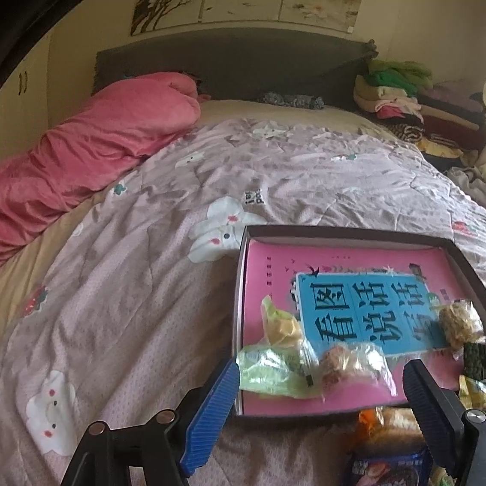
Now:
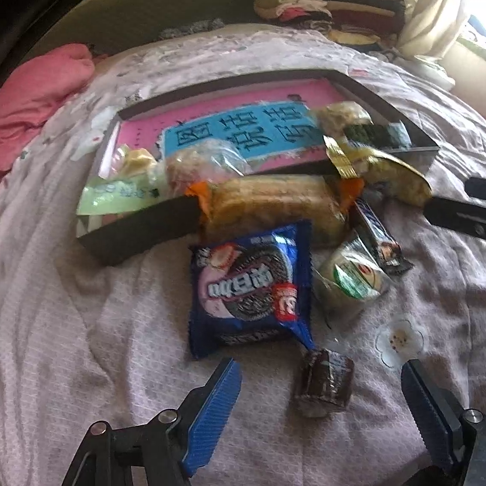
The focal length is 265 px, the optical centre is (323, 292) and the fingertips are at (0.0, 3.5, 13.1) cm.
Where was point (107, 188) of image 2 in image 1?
[260, 360]
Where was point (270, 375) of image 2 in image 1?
out of view
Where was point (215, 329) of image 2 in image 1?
out of view
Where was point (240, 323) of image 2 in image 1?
out of view
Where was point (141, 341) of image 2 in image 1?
out of view
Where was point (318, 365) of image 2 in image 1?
out of view
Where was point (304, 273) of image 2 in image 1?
[423, 483]
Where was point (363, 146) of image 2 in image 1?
[481, 386]
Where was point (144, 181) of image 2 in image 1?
[294, 358]
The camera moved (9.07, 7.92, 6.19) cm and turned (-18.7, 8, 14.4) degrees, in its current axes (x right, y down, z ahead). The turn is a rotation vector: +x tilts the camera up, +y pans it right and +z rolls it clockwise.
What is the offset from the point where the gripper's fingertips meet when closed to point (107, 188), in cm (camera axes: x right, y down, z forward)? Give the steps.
In image 1: (260, 360)
Lens distortion: too large to triangulate
Estimated depth ≈ 13.7 cm
Right of the camera ≈ -16.2 cm
Down from the camera ≈ -7.7 cm
Offset = (right, down, depth) − fingertips = (-16.2, -7.7, 13.7) − (0.0, 3.5, 13.1) = (-16.2, -11.2, 0.6) cm
Between the fingers? no
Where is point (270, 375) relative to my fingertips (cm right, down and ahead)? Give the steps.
In image 1: out of view, so can't triangulate
Estimated depth ≈ 13.3 cm
Right of the camera ≈ -2.8 cm
Down from the camera ≈ 4.4 cm
Offset = (right, down, depth) − fingertips = (-2.8, 4.4, 13.3) − (0.0, 3.5, 13.1) = (-2.8, 0.9, 0.2) cm
Between the fingers? maybe
